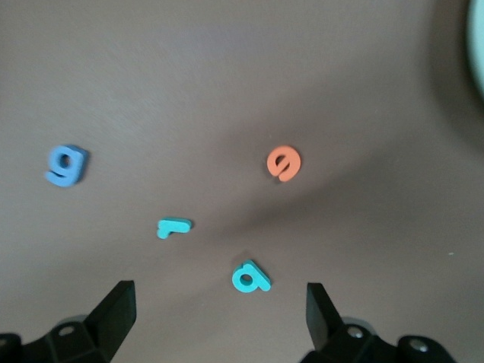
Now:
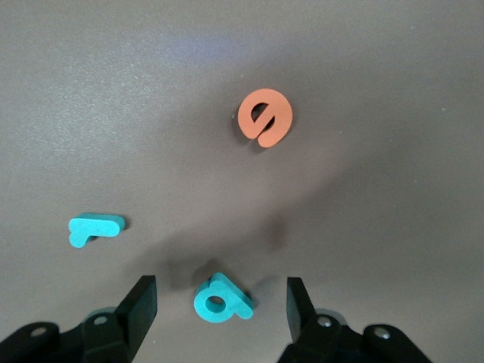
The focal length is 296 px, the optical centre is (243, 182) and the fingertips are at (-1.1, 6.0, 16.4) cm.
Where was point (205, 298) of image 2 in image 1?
[240, 275]
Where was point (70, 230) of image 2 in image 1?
[158, 227]
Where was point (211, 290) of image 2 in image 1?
[244, 270]
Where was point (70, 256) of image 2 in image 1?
[158, 244]
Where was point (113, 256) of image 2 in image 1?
[183, 245]
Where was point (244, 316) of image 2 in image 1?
[264, 289]
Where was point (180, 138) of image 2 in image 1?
[228, 172]
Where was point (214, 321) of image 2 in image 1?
[244, 291]
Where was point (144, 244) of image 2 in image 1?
[203, 238]
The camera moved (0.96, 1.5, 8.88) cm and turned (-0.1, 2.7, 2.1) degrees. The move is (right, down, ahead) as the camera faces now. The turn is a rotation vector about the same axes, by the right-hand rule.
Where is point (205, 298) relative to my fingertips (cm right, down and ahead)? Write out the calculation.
In image 1: (240, 275)
Lens distortion: small
With the camera's turn undone = (240, 275) rotated by (0.1, -2.7, -2.1) degrees = (229, 275)
Disparity in x = 229 - 205 = 24 px
Pixels from centre = 229 - 243 = -14 px
Depth = (focal length * move right - pixels from centre * move ahead) / disparity = (296 * 0.96 - (-14) * 8.88) / 24 = (284.16 - (-124.32)) / 24 = 408.48 / 24 = 17.0 cm
Right of the camera = (x - centre x) * depth / focal length = (205 - 243) * 17.0 / 296 = -2.2 cm
Down from the camera = (y - centre y) * depth / focal length = (298 - 182) * 17.0 / 296 = 6.7 cm
Offset = (right, down, depth) - fingertips = (-2.2, 6.7, 17.0) - (-1.1, 6.0, 16.4) = (-1.1, 0.7, 0.6) cm
Would closing now pinch that exact spot? maybe
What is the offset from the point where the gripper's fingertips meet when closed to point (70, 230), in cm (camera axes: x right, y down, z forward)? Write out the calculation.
In image 1: (158, 227)
Lens distortion: small
With the camera's turn undone = (158, 227) rotated by (0.1, -2.7, -2.1) degrees = (144, 231)
Disparity in x = 144 - 70 = 74 px
Pixels from centre = 144 - 243 = -99 px
Depth = (focal length * move right - pixels from centre * move ahead) / disparity = (296 * 0.96 - (-99) * 8.88) / 74 = (284.16 - (-879.12)) / 74 = 1163.28 / 74 = 15.7 cm
Right of the camera = (x - centre x) * depth / focal length = (70 - 243) * 15.7 / 296 = -9.2 cm
Down from the camera = (y - centre y) * depth / focal length = (230 - 182) * 15.7 / 296 = 2.5 cm
Offset = (right, down, depth) - fingertips = (-9.2, 2.5, 15.7) - (-1.1, 6.0, 16.4) = (-8.1, -3.5, -0.7) cm
Would closing now pinch that exact spot? no
